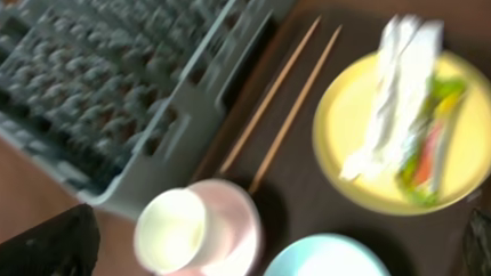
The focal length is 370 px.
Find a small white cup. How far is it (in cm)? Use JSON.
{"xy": [182, 240], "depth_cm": 37.6}
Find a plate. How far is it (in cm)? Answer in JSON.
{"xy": [346, 103], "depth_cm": 44.0}
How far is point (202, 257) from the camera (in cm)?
35.1
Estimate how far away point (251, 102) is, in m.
0.49
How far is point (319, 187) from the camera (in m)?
0.41
